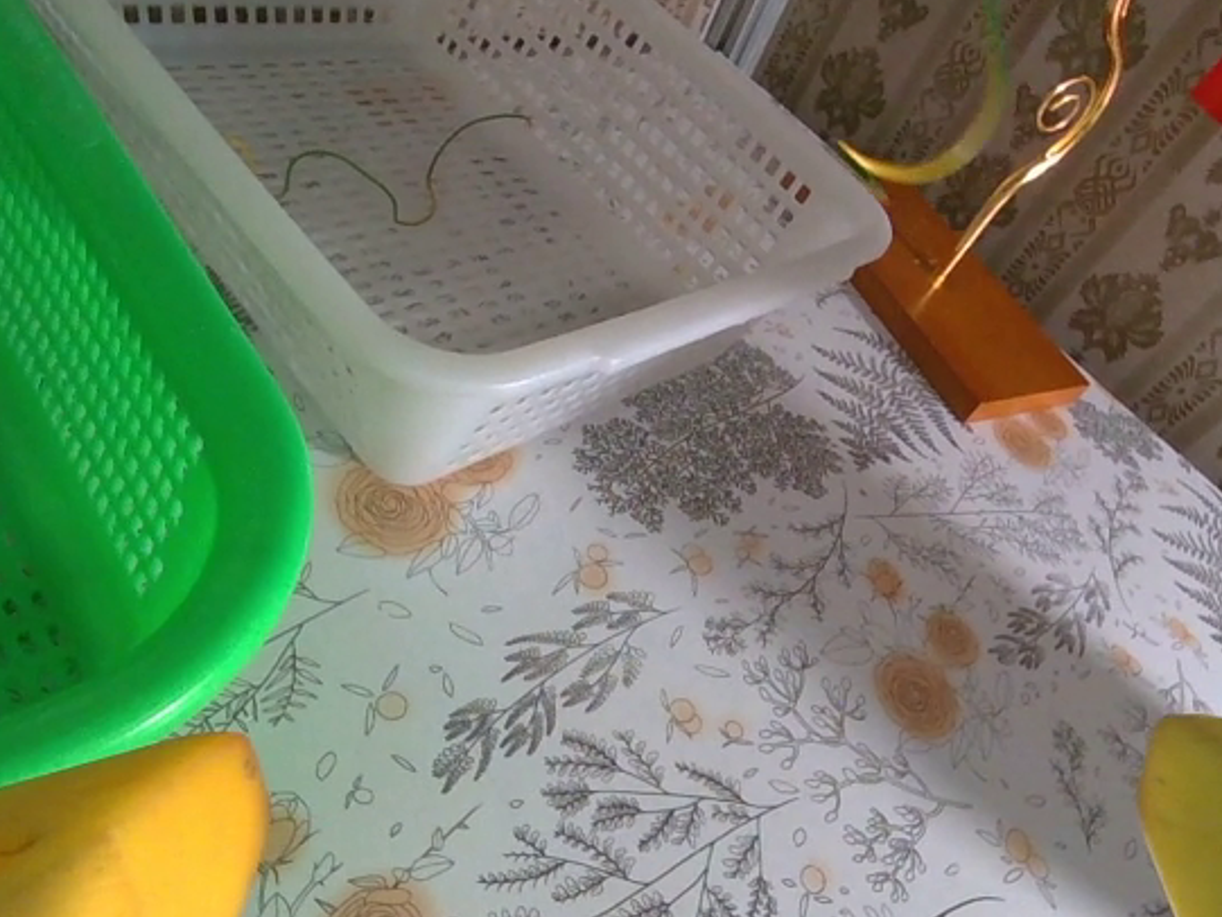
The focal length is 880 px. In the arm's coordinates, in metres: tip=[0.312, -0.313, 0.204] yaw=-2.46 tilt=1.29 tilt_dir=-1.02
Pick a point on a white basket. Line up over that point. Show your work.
White basket: pixel (633, 156)
Where the gripper would land: below the image
Error right in the image ≈ 0.020 m
Error up in the image ≈ 0.393 m
Image right, in the arm's axes = (cos(yaw), sin(yaw)) = (cos(-2.46), sin(-2.46)) = (-0.777, -0.630)
Image up, in the arm's axes = (-sin(yaw), cos(yaw)) = (0.630, -0.777)
Move = error right × image right + error up × image up = 0.020 × (-0.777, -0.630) + 0.393 × (0.630, -0.777) = (0.232, -0.318) m
New position = tip + move = (0.312, -0.313) + (0.232, -0.318) = (0.544, -0.631) m
Length of the move = √(0.232² + (-0.318)²) = 0.394 m
Already lined up (within 0.02 m)? 0.394 ≥ 0.02, so no
